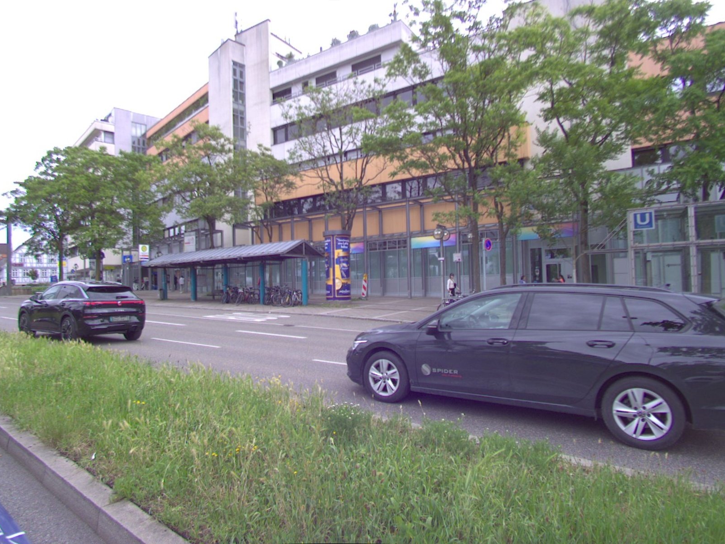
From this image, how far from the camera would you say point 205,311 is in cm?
2508

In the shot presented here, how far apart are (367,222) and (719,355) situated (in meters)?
30.9

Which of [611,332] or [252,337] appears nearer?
[611,332]

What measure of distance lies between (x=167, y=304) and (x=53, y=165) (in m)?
19.3

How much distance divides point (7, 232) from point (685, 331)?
183 feet

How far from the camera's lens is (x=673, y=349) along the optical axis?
13.1ft

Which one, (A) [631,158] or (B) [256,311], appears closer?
(B) [256,311]

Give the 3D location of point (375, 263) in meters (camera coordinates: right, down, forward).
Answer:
(0.94, -0.65, 34.22)

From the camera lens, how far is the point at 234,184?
111 feet

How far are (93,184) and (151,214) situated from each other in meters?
5.01

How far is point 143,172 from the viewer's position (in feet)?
132

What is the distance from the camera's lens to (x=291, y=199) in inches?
1519

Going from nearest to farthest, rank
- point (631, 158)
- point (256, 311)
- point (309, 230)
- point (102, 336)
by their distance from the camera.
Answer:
point (102, 336) → point (256, 311) → point (631, 158) → point (309, 230)

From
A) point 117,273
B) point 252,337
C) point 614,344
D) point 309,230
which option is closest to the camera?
point 614,344

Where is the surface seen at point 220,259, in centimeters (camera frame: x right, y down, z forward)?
(-855, -72, 2676)

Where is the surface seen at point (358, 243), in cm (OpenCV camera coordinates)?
(-31, -197, 3193)

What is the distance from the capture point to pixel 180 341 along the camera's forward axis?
39.3 feet

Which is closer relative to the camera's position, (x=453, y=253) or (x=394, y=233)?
(x=453, y=253)

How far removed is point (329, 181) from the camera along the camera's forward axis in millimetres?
29525

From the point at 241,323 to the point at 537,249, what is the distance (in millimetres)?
18739

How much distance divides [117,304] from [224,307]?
17.1 meters

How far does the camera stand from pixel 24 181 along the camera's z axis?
38423 millimetres

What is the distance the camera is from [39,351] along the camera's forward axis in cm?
653
